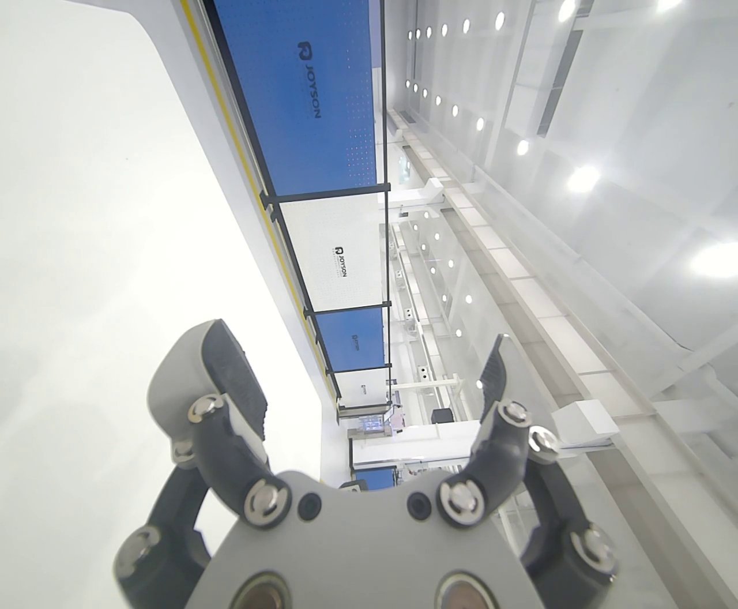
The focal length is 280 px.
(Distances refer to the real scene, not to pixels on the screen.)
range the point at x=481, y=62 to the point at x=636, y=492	6.7 m
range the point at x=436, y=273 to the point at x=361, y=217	4.6 m
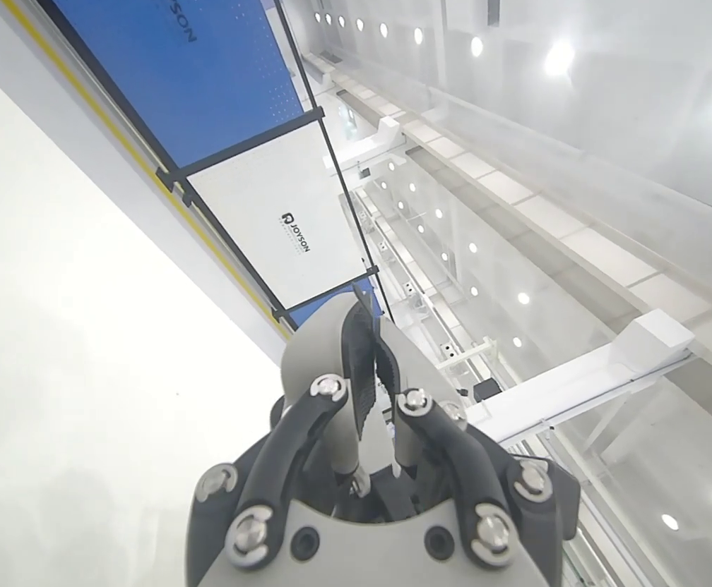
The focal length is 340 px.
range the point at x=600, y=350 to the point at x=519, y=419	1.0 m
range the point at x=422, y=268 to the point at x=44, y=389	6.5 m
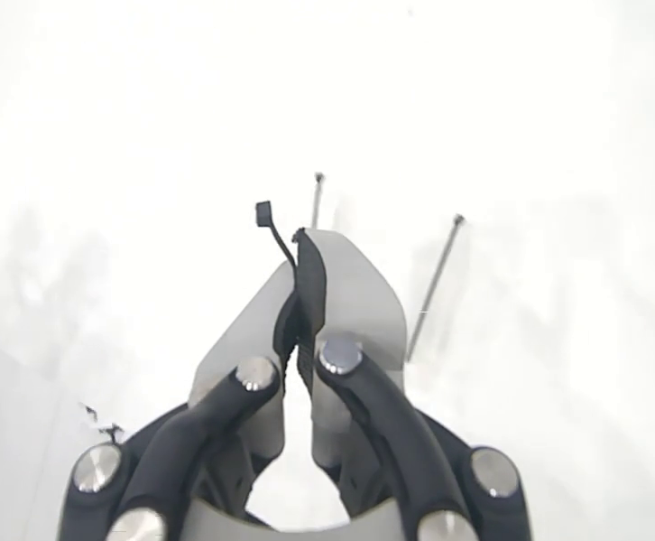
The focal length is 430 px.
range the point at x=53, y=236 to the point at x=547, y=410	0.4 m
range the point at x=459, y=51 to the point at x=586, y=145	0.1 m
